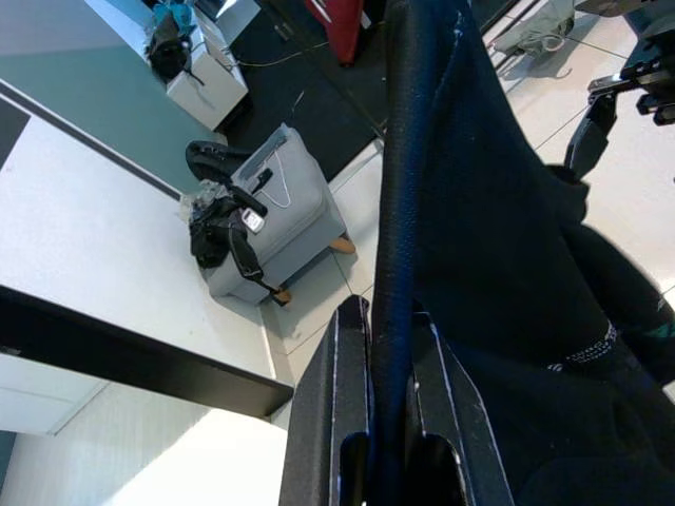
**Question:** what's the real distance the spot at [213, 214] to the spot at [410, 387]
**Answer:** roughly 134.3 cm

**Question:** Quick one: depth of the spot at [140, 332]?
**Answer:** roughly 106.1 cm

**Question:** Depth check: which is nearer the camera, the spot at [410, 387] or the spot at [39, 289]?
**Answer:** the spot at [410, 387]

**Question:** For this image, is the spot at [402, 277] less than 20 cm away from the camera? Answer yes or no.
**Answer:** yes

